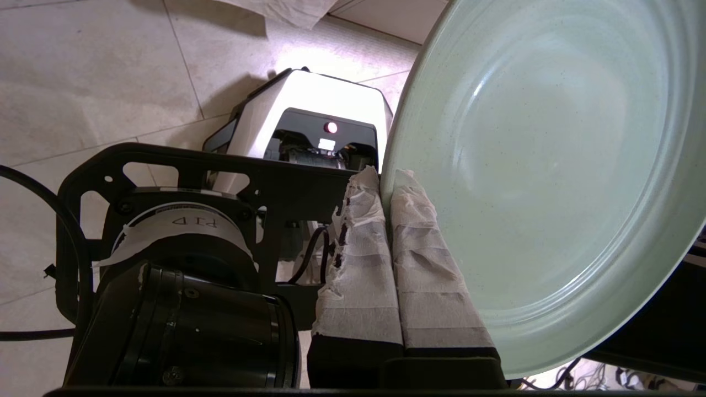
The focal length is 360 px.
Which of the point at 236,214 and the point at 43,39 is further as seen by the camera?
the point at 43,39

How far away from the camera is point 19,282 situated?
939 mm

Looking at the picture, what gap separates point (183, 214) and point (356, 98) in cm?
71.7

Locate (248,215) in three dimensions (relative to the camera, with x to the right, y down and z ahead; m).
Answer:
(-0.090, 0.010, 0.303)

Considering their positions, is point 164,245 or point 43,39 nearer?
point 164,245

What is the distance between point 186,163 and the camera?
27.6 centimetres

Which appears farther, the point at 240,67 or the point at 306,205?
the point at 240,67

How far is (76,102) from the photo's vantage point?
2.837 feet

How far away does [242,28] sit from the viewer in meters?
0.96

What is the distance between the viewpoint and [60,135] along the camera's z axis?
2.857ft

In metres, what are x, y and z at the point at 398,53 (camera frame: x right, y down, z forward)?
(0.143, -0.490, 1.164)

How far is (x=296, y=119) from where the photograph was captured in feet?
2.81

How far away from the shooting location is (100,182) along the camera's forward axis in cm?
24.9

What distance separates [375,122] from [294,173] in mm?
659

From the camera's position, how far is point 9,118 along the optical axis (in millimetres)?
821

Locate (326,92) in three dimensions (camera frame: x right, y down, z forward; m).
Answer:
(-0.068, -0.270, 0.864)

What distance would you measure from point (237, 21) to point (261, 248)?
33.60 inches

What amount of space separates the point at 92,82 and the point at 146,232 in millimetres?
881

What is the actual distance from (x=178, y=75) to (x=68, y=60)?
0.23m

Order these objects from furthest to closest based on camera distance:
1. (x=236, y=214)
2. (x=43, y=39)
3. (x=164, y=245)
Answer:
(x=43, y=39), (x=236, y=214), (x=164, y=245)

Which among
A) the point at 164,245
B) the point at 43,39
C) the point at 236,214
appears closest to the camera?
the point at 164,245

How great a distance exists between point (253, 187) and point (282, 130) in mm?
595

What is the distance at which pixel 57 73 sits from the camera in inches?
32.79
